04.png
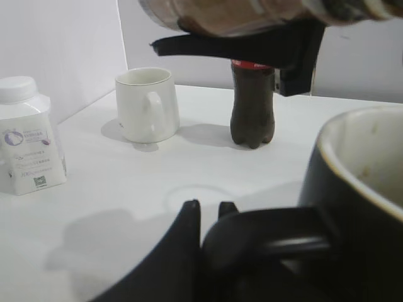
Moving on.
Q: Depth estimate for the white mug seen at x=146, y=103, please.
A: The white mug seen at x=146, y=103 sits about 41.2 cm away.
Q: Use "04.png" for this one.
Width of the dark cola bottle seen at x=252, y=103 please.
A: It measures about 5.2 cm.
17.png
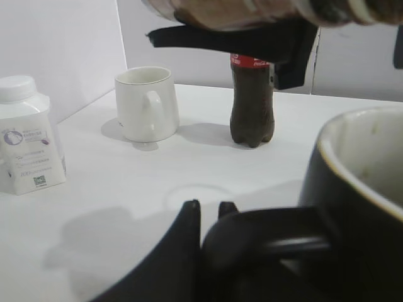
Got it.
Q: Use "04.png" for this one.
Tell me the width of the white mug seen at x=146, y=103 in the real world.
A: Something like 8.5 cm.
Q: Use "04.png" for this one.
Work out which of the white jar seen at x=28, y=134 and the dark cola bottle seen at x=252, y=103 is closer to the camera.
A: It looks like the white jar is nearer.
